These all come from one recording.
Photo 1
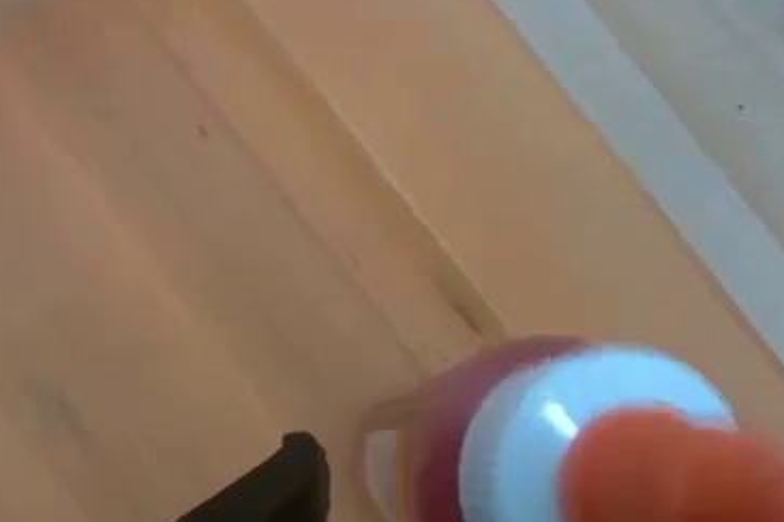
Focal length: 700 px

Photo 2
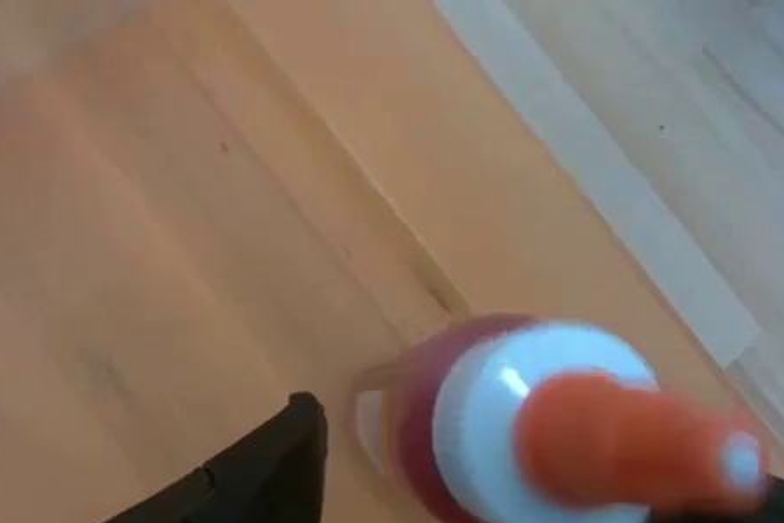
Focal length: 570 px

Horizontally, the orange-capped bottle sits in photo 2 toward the right.
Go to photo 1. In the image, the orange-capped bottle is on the right.
